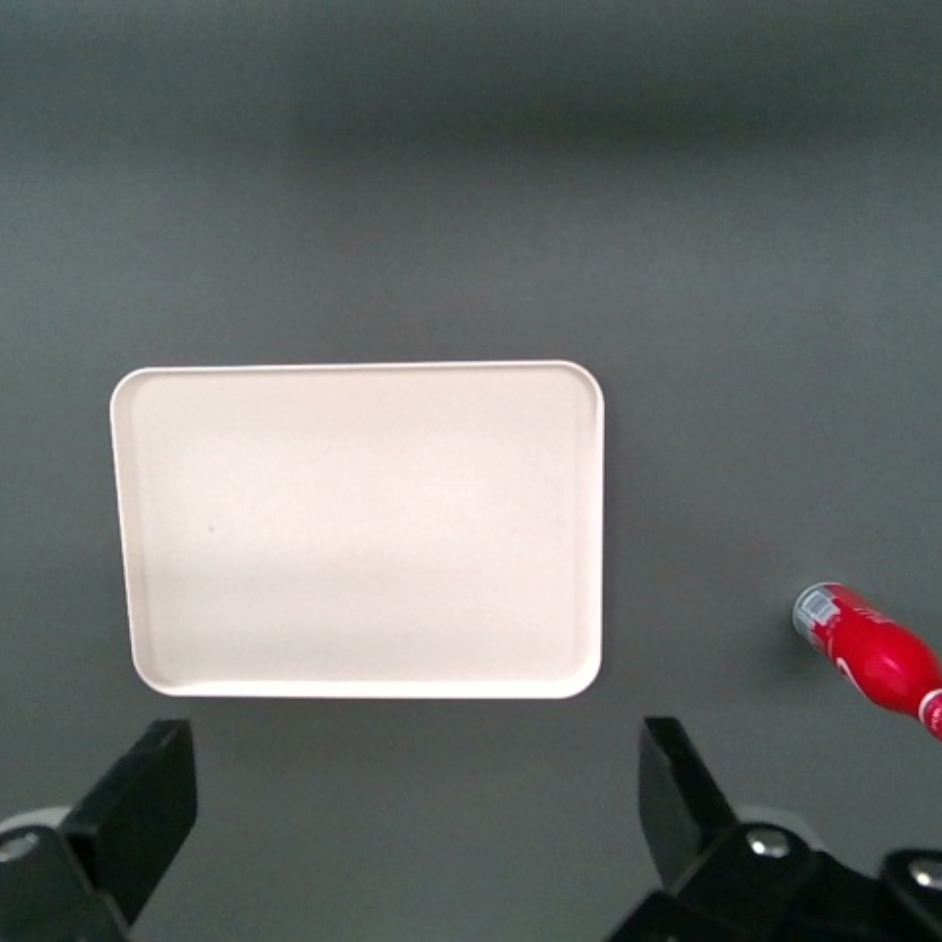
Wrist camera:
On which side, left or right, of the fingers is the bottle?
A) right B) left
A)
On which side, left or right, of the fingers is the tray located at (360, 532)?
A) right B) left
B)
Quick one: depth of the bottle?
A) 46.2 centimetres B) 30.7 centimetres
A)
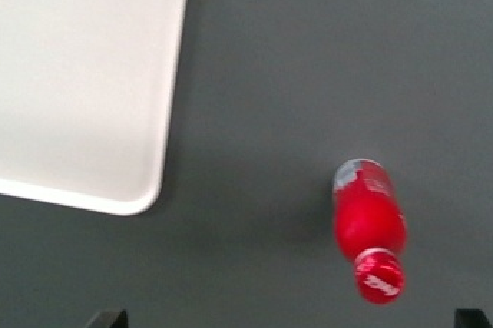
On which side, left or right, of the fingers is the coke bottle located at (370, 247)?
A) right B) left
A)
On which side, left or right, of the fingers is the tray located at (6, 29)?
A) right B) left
B)
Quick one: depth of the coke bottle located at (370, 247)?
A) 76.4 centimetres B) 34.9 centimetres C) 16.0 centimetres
B)
